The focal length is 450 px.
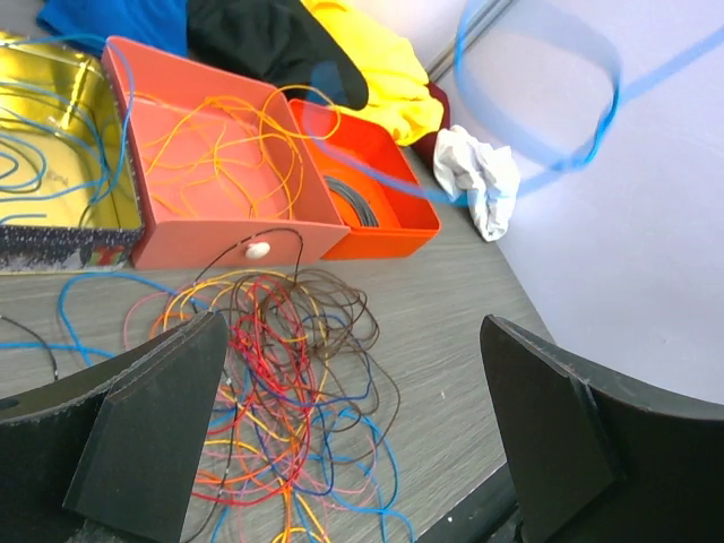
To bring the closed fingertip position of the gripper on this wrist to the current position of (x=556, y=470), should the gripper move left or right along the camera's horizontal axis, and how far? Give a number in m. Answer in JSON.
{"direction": "right", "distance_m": 0.045}

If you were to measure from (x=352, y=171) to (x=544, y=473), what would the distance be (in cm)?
55.2

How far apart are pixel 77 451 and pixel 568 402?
9.0 centimetres

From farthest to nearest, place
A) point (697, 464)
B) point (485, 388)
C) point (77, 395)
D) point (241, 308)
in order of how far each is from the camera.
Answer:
point (485, 388)
point (241, 308)
point (77, 395)
point (697, 464)

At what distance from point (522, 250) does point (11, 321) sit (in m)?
0.77

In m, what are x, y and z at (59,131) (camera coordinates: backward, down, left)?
(-0.353, -0.114, 0.244)

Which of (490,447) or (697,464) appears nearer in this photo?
(697,464)

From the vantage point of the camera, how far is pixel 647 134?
690 mm

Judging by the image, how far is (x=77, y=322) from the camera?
29.3 cm

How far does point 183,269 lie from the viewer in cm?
36.5

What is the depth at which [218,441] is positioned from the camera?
30.7 cm

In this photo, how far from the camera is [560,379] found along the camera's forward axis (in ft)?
0.30

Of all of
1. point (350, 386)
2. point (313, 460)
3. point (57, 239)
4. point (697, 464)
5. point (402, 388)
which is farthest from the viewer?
point (402, 388)

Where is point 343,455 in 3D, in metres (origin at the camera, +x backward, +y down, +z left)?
(-0.369, 0.151, 0.016)

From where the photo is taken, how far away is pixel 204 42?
49.7 cm

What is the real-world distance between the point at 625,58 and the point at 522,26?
0.20m

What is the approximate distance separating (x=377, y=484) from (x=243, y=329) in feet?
0.57

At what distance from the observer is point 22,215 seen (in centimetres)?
30.2

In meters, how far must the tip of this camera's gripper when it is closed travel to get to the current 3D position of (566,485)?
0.08

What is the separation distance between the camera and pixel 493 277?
0.73m

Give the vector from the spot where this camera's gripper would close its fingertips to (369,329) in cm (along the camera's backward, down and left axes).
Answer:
(-32.1, 4.1, -1.0)

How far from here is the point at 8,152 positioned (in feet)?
1.05

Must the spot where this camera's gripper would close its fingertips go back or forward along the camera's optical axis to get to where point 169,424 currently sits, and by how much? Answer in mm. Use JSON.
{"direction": "back", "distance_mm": 44}

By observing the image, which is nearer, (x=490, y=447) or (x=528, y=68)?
(x=490, y=447)

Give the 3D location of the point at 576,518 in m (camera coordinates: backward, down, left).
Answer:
(-0.087, 0.048, -0.042)

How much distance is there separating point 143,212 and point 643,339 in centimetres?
74.0

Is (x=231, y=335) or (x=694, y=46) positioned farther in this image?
(x=694, y=46)
